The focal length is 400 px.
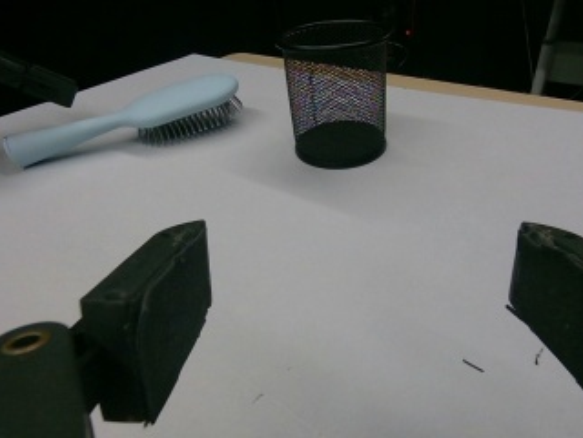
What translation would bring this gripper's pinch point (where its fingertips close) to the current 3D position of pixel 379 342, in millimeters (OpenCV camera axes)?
(26, 55, 83)

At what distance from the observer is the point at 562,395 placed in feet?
0.53

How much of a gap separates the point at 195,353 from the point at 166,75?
503 mm

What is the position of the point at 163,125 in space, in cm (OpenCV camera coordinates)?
(-12.9, -9.5, 41.4)

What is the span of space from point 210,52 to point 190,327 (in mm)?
1664

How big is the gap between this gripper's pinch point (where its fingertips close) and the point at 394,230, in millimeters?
156

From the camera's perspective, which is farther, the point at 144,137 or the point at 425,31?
the point at 425,31

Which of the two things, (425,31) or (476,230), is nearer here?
(476,230)

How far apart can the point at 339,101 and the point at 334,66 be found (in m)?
0.03

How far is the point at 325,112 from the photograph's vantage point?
0.30 meters

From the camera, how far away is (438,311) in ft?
0.67

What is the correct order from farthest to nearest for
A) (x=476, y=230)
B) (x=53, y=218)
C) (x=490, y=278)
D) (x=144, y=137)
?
1. (x=144, y=137)
2. (x=53, y=218)
3. (x=476, y=230)
4. (x=490, y=278)

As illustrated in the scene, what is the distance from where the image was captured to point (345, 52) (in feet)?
0.89

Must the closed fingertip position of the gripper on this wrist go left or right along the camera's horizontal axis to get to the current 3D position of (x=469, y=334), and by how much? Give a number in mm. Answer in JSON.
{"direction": "right", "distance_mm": 70}

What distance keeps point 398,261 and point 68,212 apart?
0.848 feet

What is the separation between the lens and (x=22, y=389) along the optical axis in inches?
2.03

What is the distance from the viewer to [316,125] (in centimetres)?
31.3

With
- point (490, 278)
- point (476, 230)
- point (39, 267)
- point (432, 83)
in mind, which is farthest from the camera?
point (432, 83)

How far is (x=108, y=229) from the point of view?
0.991 ft

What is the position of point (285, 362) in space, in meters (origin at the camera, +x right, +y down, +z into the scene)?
(-0.003, 0.070, 0.193)

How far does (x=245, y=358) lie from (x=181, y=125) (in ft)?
0.95

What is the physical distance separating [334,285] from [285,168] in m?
0.14

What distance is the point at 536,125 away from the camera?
351mm

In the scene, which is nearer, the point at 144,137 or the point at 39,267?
the point at 39,267

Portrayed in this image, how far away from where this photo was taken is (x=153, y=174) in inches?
14.19

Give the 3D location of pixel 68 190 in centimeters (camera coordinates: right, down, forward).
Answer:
(-18.9, -2.4, 35.4)

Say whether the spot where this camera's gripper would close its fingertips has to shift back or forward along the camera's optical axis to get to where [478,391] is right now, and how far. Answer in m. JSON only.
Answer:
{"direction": "forward", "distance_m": 0.056}
